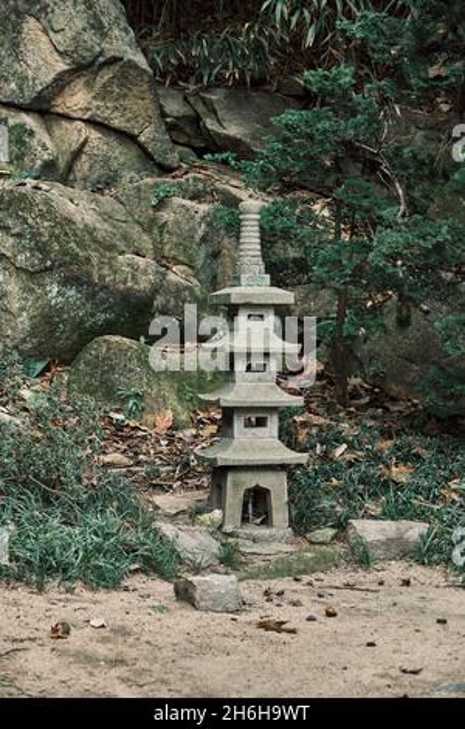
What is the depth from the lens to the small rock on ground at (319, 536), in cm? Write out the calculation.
Edges: (305, 535), (336, 535)
Actual size across the view ≈ 17.5 cm
Size in pixels = 336 - 305 = 31 px
Focal length ≈ 1060 px
Depth = focal length * actual size / size in pixels = 1060 * 17.5 / 31 = 598.4 cm
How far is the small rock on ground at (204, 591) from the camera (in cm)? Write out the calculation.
Edges: (173, 591), (242, 595)
Actual size across the view ≈ 30.8 cm
Size in pixels = sqrt((242 - 173)^2 + (595 - 591)^2) = 69 px
Depth = focal length * actual size / size in pixels = 1060 * 30.8 / 69 = 473.2 cm
